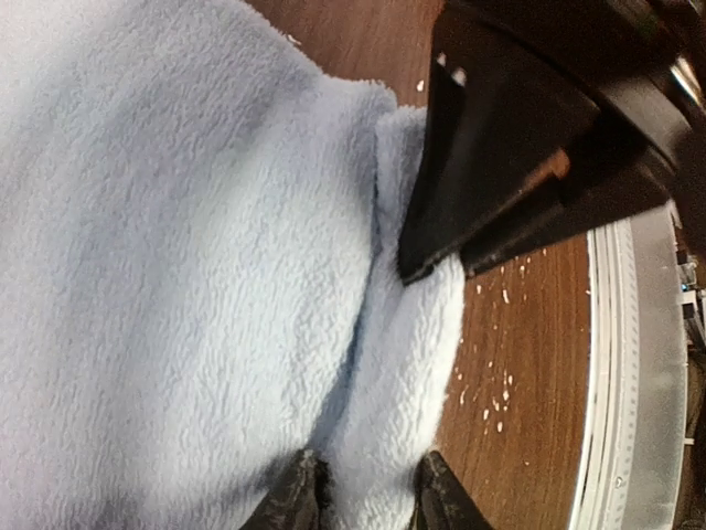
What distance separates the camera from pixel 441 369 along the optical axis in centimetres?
9.3

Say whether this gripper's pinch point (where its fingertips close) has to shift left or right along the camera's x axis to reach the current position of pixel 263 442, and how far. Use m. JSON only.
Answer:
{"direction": "left", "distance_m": 0.027}

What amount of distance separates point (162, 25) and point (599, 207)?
13.4 cm

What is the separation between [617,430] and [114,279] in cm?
33.5

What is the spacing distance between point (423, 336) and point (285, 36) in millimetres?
126

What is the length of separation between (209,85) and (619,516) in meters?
0.413

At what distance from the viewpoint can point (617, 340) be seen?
0.257 metres

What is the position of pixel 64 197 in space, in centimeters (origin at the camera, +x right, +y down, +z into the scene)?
(-7.0, -1.9, 6.7)

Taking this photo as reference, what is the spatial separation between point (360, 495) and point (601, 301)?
0.832 feet

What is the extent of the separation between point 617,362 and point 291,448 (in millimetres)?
280

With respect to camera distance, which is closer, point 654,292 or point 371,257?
point 371,257

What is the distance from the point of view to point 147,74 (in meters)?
0.082

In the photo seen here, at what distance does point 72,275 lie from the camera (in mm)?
66

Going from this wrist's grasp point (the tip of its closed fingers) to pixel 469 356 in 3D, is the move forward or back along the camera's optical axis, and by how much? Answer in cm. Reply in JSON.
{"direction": "forward", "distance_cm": 5.6}

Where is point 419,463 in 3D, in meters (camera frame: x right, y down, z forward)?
(0.015, 0.048, 0.086)

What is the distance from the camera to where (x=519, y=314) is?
176 mm

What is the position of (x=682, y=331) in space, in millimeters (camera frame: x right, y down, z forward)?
(587, 102, 501)

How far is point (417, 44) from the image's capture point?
6.96 inches

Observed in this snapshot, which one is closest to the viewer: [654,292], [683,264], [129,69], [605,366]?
[129,69]

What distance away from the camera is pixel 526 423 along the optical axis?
16.7cm

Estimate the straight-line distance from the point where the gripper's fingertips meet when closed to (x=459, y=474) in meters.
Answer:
0.064

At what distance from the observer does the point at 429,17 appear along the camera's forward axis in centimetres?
19.3

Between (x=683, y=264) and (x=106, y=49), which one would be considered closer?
(x=106, y=49)

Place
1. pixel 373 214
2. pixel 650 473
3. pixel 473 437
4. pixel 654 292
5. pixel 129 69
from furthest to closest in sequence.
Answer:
pixel 654 292, pixel 650 473, pixel 473 437, pixel 373 214, pixel 129 69

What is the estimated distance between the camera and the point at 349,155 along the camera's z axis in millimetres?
115

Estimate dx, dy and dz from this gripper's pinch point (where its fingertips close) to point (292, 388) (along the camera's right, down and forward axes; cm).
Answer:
(-1.9, -2.3, 0.1)
